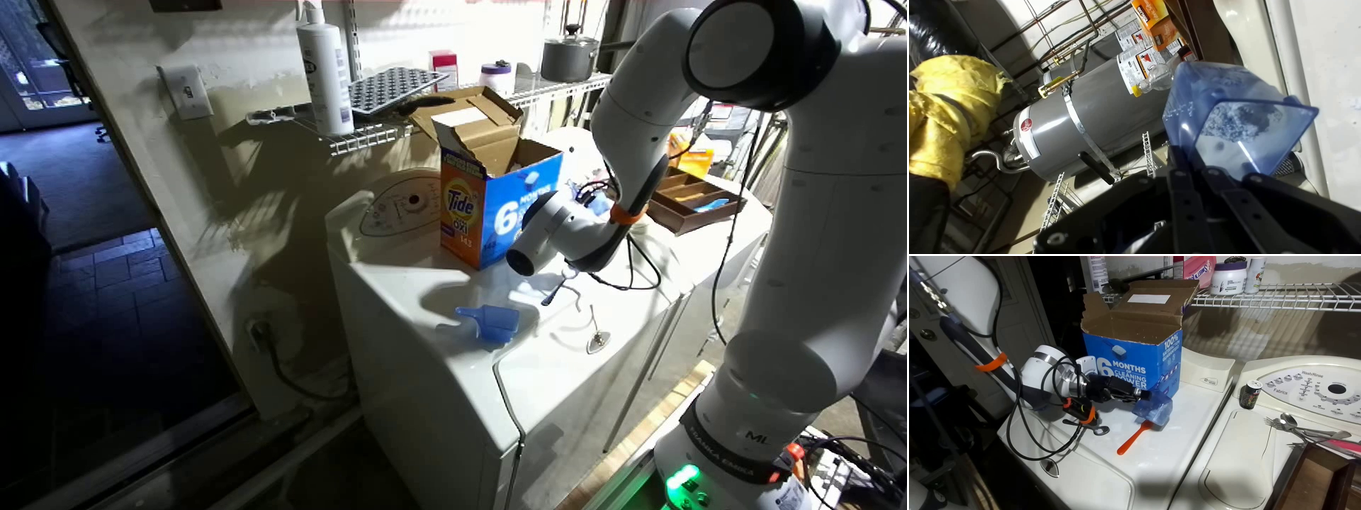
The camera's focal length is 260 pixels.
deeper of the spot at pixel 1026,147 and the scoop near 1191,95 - The spot at pixel 1026,147.
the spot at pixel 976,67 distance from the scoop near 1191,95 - 1.75 m.
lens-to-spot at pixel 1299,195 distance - 0.11 m.
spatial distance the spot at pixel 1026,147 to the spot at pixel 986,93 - 0.52 m.
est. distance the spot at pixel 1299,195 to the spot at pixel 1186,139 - 0.06 m.
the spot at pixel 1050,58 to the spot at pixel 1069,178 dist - 1.15 m.
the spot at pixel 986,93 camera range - 1.58 m.
